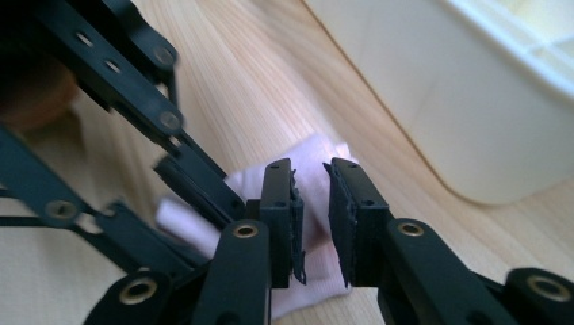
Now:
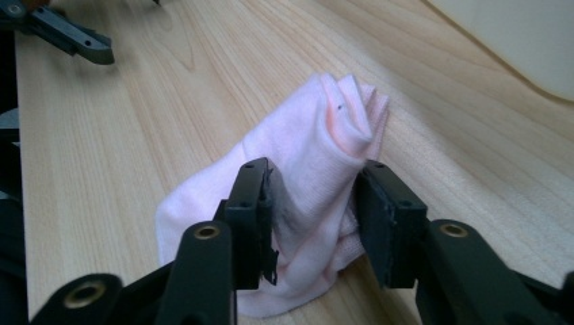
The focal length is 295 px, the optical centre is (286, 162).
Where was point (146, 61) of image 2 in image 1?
hidden
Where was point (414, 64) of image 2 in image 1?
[366, 143]
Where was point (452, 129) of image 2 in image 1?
[387, 199]
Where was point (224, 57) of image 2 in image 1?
[207, 92]
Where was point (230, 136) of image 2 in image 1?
hidden
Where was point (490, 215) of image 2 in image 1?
hidden
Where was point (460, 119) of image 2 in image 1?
[393, 193]
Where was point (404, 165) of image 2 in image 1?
hidden
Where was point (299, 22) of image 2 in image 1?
[280, 82]
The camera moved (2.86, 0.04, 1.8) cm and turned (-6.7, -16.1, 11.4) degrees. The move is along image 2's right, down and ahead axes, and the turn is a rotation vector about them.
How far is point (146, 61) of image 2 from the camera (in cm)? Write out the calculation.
In image 1: hidden, so can't triangulate
Depth ≈ 19.2 cm
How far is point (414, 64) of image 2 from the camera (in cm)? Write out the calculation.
In image 1: (366, 143)
Lens distortion: small
With the camera's turn undone = (366, 143) rotated by (6.7, 16.1, -11.4) degrees = (457, 76)
Disparity in x = 457 - 414 = 43 px
Pixels from centre = 457 - 286 = 171 px
Depth = (focal length × move right - pixels from centre × move ahead) / disparity = (295 × 2.86 - 171 × 1.8) / 43 = (843.7 - 307.8) / 43 = 535.9 / 43 = 12.5 cm
